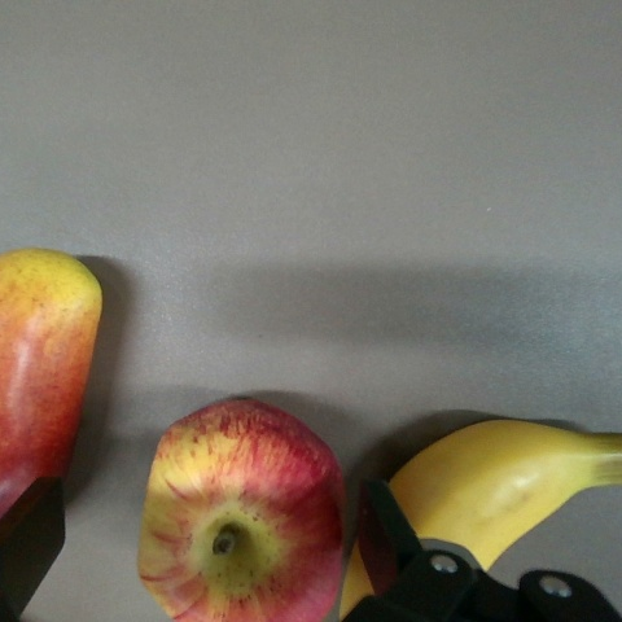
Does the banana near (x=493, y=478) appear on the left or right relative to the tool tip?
Right.
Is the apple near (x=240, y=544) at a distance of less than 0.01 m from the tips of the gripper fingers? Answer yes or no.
No.
